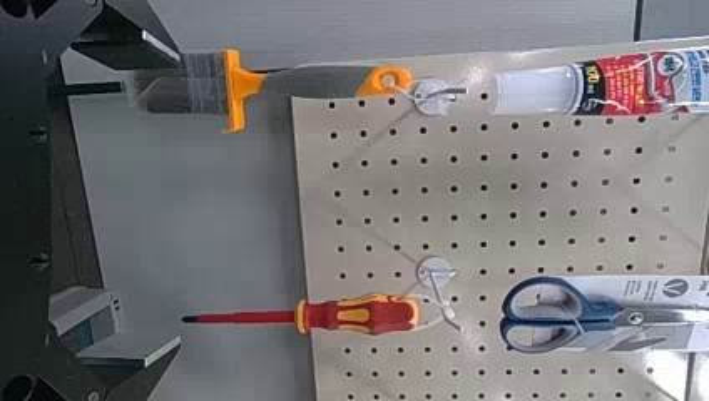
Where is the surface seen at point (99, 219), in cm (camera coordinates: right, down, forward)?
(-30.1, 1.8, 42.1)

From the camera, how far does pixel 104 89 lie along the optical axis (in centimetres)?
38.4

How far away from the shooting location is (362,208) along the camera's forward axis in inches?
14.39

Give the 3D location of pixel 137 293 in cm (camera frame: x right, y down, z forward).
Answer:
(-26.4, 10.7, 43.6)

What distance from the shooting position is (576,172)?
345 mm

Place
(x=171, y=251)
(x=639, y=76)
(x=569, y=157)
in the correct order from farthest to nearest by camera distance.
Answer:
(x=171, y=251)
(x=569, y=157)
(x=639, y=76)

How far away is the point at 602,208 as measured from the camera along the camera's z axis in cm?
34.9

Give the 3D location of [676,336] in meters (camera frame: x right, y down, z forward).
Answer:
(0.254, 0.105, 0.287)

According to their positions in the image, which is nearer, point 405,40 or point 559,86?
point 559,86

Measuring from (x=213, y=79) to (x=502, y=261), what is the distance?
31.2cm

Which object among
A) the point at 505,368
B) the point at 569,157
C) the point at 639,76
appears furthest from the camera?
the point at 505,368

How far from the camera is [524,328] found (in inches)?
12.24

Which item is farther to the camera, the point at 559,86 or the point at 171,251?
the point at 171,251

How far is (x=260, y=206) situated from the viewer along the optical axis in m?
0.404

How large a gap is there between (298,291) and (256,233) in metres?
0.083

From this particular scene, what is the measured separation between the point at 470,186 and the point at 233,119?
0.737ft

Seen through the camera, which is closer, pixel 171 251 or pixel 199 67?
pixel 199 67

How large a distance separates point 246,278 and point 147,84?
0.757ft

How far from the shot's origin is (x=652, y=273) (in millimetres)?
358

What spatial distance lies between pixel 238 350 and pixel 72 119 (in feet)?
1.065

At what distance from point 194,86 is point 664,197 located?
0.432m

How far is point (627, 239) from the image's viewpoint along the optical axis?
354 millimetres

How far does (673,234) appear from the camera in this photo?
0.350m
